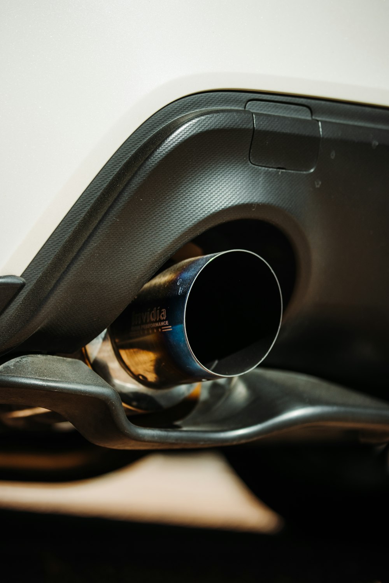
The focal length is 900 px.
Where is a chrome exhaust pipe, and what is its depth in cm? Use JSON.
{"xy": [200, 320], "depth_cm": 75.1}
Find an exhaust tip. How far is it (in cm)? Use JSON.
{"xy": [233, 312], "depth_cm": 72.9}
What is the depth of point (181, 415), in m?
0.778
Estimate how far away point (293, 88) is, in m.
0.659
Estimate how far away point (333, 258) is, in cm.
71.5
